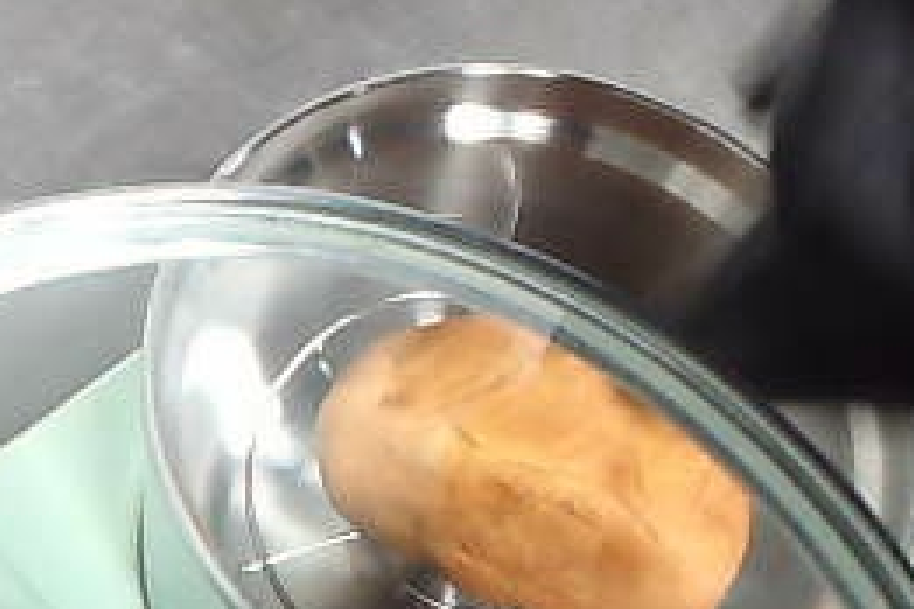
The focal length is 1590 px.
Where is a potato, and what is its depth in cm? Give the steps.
Position in the image: (485, 453)
Endpoints: (346, 372), (727, 594)
Span in the image = √((727 − 346)² + (594 − 372)²) = 441 px
Physical span ≈ 8.7 cm
Distance from the camera = focal length × physical span / span in the image = 1590 × 8.7 / 441 = 31.4 cm
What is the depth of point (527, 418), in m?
0.315
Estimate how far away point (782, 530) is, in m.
0.174
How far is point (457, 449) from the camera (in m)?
0.317
